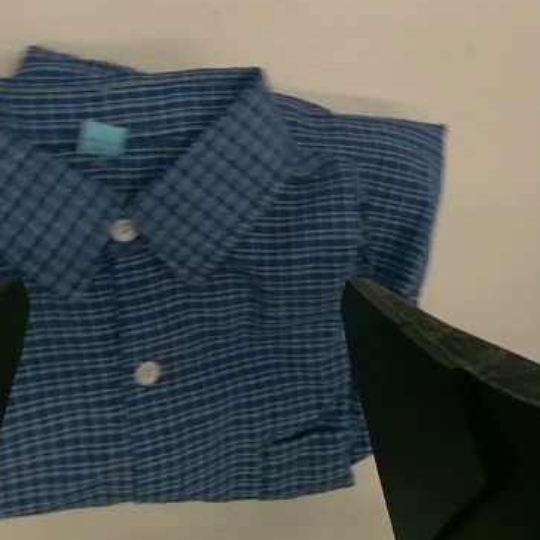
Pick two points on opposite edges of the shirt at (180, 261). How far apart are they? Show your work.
True size ≈ 23.3 cm
Opposite edges: (167, 73), (197, 499)
Apparent size = √((197 − 167)² + (499 − 73)²) = 427 px
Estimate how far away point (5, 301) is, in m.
0.133
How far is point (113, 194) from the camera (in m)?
0.276
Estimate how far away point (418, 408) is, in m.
0.098
